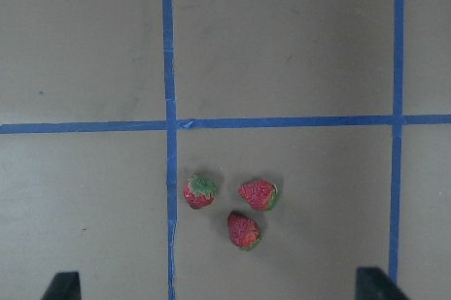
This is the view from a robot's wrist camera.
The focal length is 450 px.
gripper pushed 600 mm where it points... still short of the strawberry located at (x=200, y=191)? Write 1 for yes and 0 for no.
0
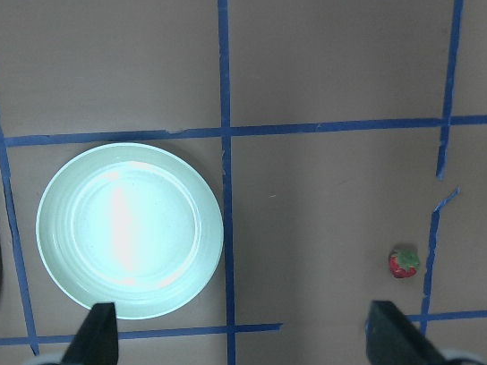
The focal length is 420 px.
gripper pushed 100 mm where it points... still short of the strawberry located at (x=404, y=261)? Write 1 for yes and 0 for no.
1
